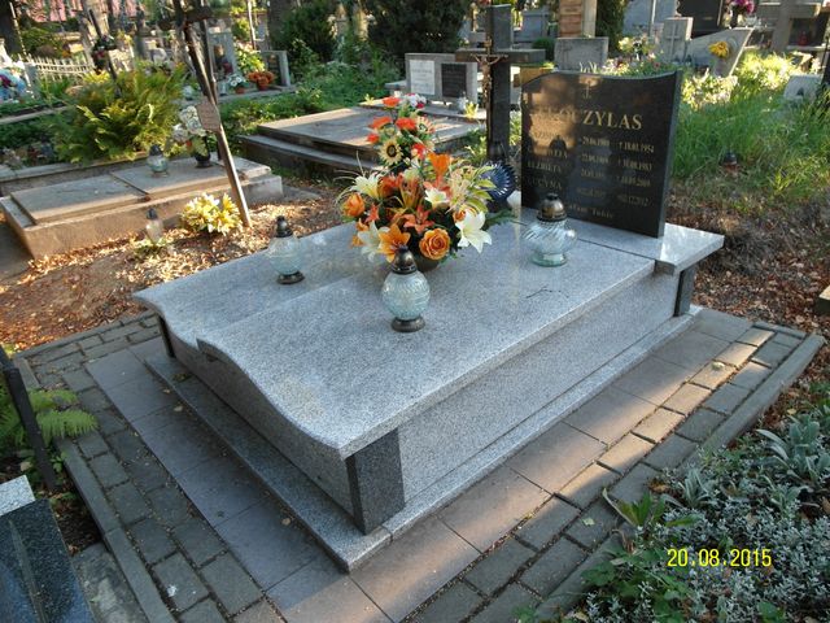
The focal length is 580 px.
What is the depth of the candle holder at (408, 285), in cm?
186.3
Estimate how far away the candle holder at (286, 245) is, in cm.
224.3
